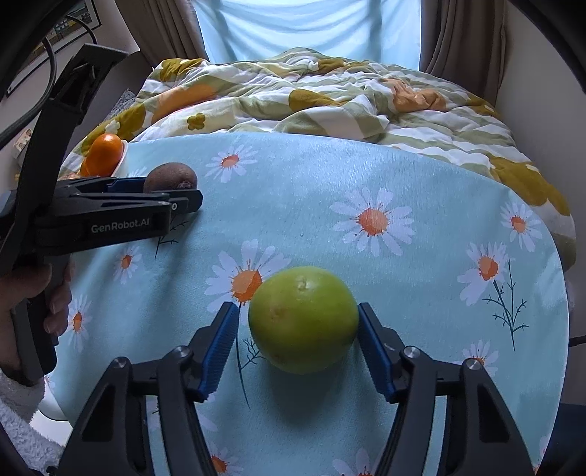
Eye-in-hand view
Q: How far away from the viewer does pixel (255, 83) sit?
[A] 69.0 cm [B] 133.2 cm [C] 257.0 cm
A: A
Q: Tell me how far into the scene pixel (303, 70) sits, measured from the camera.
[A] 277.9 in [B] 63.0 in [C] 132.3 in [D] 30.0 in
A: D
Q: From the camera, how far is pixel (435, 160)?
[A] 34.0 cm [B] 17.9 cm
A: B
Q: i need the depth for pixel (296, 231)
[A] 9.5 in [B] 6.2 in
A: B
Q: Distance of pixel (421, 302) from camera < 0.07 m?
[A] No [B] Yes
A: A
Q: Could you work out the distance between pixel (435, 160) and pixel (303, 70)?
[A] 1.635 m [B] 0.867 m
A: B
